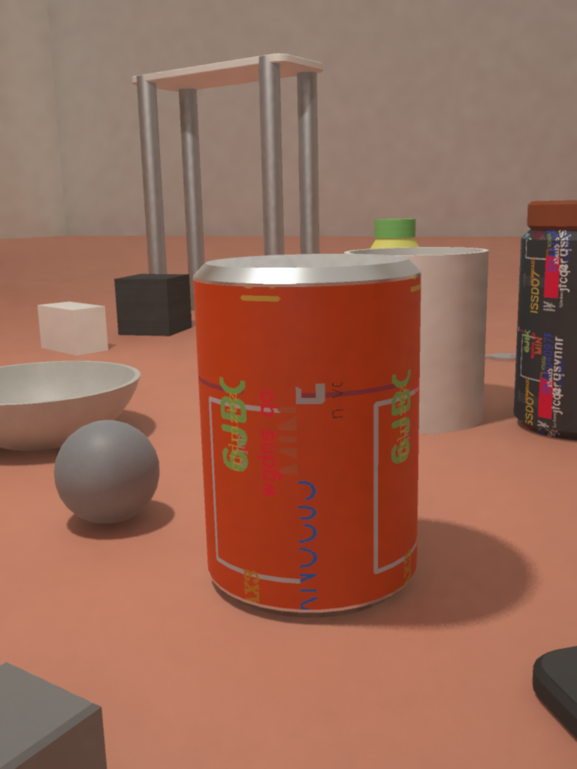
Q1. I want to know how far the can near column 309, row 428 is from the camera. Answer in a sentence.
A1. That's 9.0 inches.

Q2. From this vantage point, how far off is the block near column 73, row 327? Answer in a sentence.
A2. The depth is 27.6 inches.

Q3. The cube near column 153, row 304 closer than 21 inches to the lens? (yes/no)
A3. no

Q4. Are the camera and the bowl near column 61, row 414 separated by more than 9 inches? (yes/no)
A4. yes

